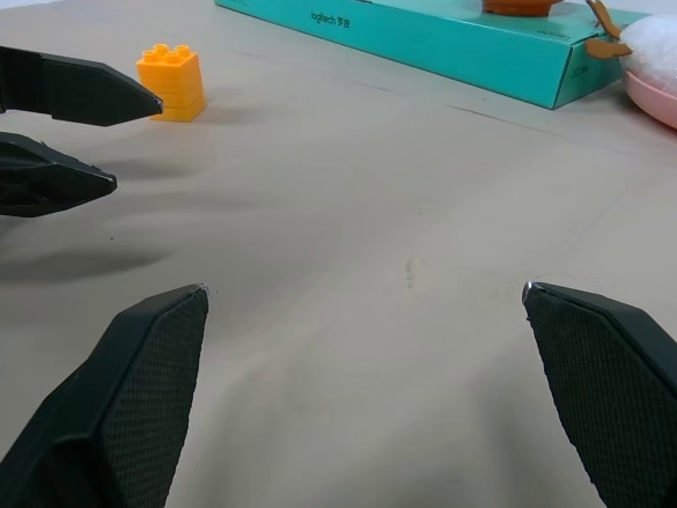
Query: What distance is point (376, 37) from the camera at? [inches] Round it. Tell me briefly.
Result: I'd say 16 inches.
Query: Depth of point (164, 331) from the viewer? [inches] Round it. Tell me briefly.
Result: Estimated at 3 inches.
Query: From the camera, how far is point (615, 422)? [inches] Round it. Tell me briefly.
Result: It's roughly 3 inches from the lens.
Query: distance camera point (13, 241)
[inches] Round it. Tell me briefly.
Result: Point (13, 241) sits about 7 inches away.
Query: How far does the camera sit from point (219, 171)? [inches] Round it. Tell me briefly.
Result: It's roughly 10 inches from the lens.
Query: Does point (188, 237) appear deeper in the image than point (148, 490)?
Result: yes
